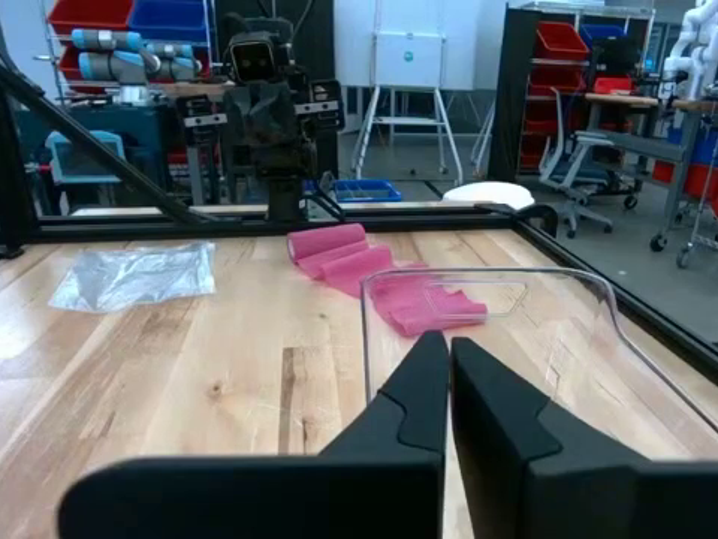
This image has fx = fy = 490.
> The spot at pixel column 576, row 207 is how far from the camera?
135.5 inches
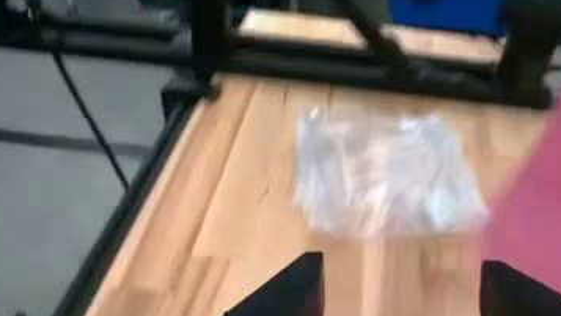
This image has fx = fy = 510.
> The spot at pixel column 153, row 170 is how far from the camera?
18.6 inches
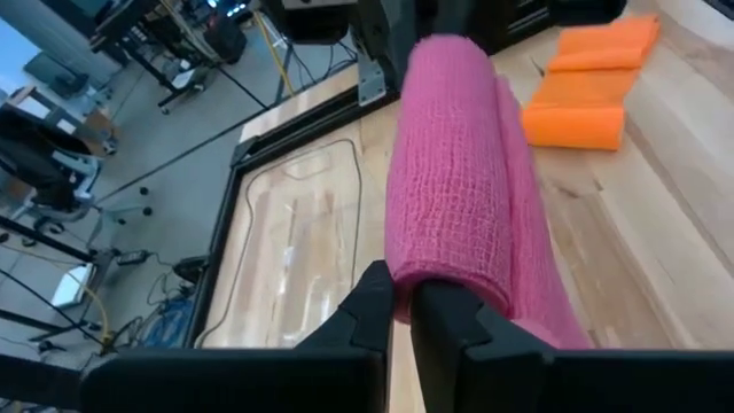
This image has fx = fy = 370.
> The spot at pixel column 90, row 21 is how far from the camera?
147.9 inches
